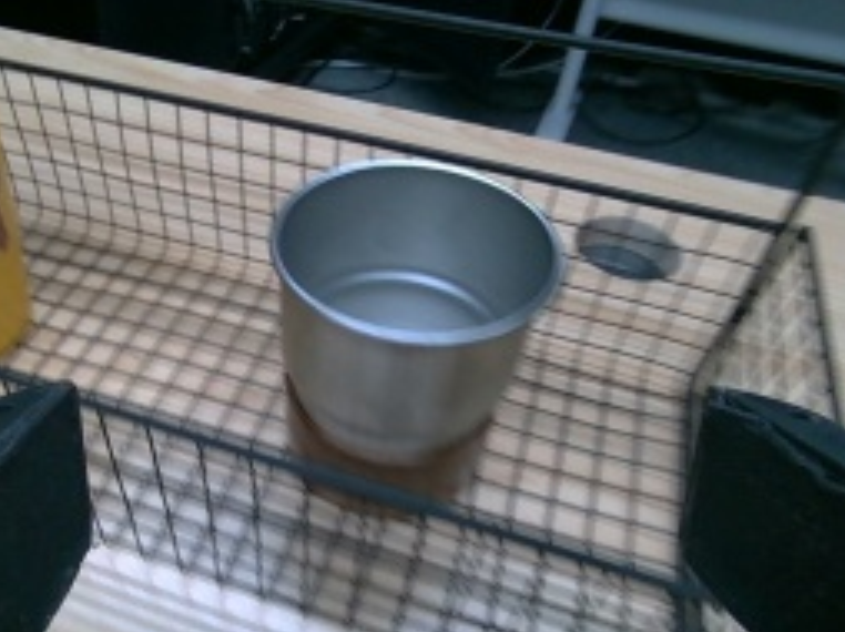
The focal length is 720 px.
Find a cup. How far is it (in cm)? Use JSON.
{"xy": [417, 254], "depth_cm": 24.1}
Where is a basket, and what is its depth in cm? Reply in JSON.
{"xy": [520, 577], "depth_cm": 22.4}
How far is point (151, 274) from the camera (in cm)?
31.5
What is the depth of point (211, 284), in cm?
31.1
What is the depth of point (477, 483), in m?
0.245
